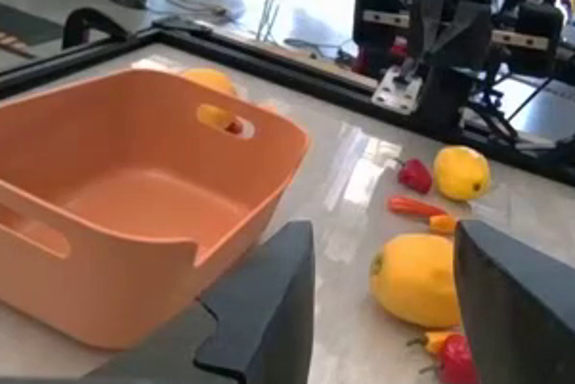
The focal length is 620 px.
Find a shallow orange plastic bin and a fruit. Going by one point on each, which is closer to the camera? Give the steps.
Shallow orange plastic bin: at (113, 195), depth ≈ 42.9 cm
Fruit: at (413, 291), depth ≈ 37.4 cm
Compare the depths: 37.4 < 42.9
Closer: fruit
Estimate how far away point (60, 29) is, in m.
3.328
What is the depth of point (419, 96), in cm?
75.5
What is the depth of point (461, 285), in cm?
10.1
